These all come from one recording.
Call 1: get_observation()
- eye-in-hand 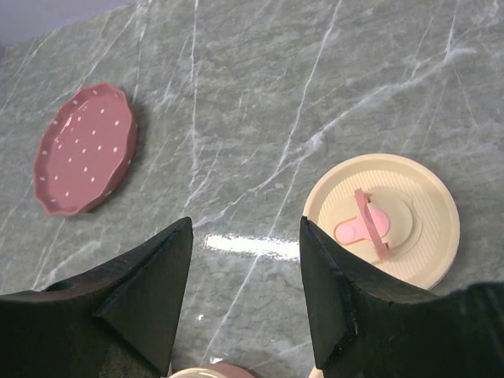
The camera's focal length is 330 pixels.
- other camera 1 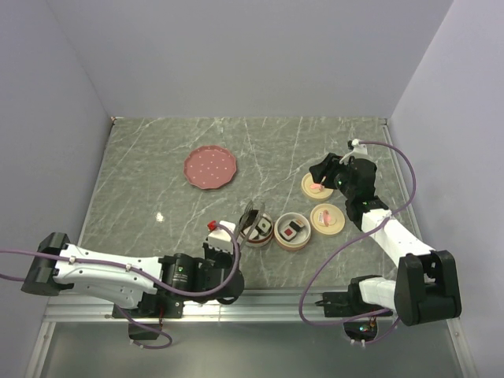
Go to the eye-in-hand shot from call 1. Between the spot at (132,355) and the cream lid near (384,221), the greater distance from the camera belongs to the cream lid near (384,221).
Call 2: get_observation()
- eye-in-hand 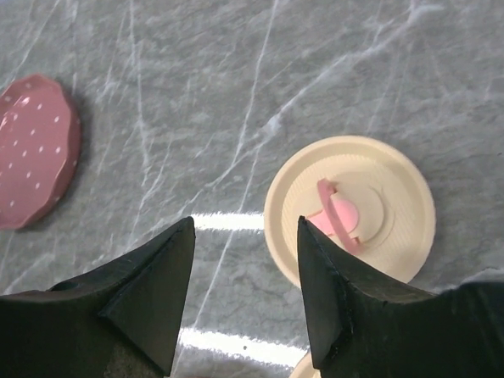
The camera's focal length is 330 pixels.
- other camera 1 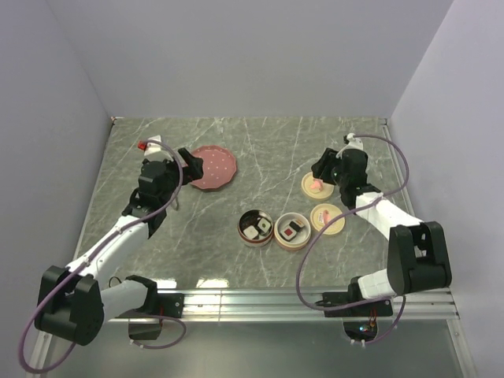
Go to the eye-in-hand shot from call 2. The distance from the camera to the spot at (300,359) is 24 centimeters.
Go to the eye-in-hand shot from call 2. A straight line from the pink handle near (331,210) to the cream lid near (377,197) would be 4 centimeters long.
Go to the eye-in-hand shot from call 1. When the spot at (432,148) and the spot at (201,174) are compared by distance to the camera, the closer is the spot at (432,148).
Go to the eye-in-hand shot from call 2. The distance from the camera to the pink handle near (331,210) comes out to 20 centimeters.
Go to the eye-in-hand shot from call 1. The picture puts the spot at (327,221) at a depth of 27 centimeters.
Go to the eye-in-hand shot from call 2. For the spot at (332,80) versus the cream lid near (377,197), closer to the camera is the cream lid near (377,197).
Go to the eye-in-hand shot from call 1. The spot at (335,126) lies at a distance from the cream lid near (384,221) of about 11 centimeters.
